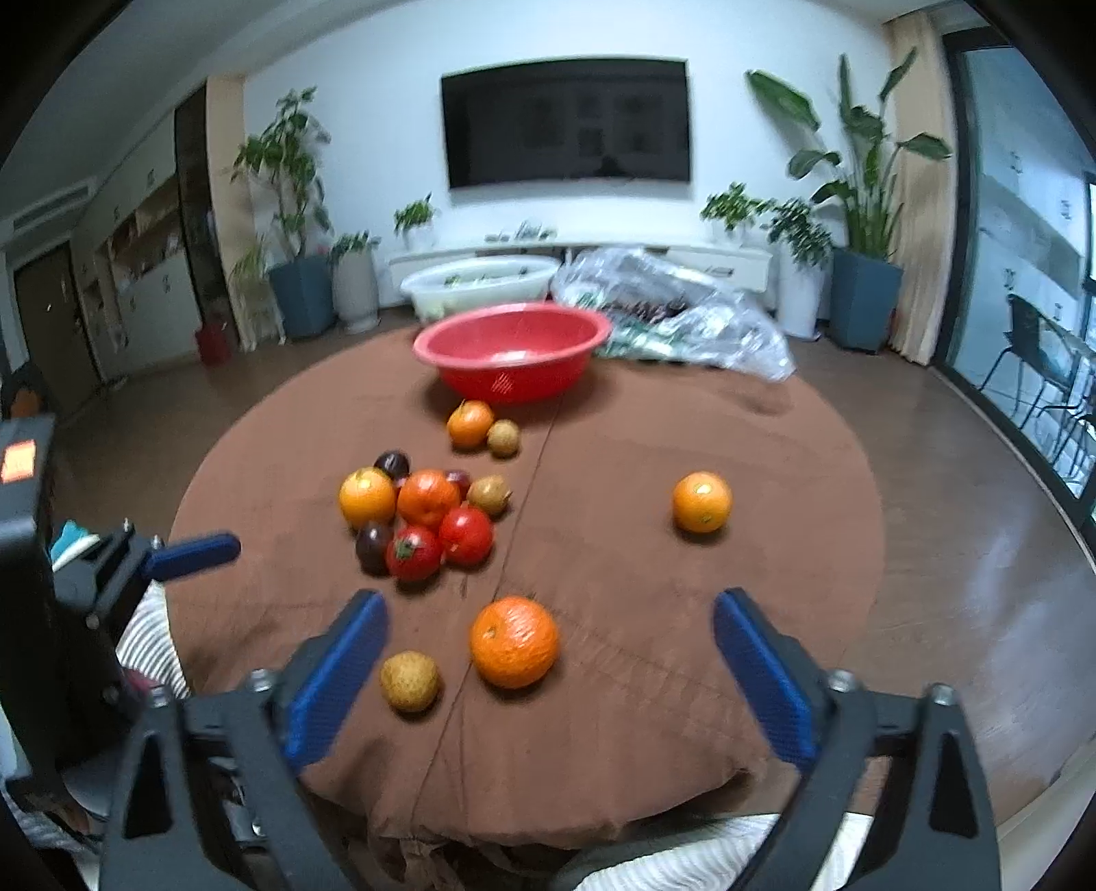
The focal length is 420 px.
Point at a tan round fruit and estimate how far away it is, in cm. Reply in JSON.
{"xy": [409, 680], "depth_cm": 15.9}
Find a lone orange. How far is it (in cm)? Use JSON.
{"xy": [701, 502], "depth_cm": 23.1}
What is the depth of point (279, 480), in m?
0.319
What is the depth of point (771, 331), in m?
0.380
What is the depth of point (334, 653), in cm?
8.1
